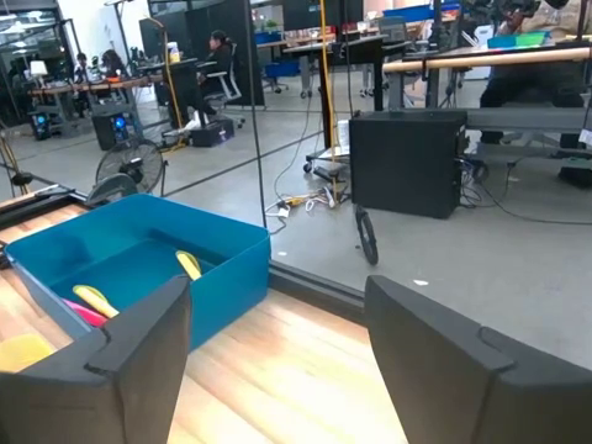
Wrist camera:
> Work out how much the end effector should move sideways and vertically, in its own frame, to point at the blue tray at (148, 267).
Go 12.9 cm left and 17.0 cm down.
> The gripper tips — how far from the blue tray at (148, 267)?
Something like 41.5 cm.
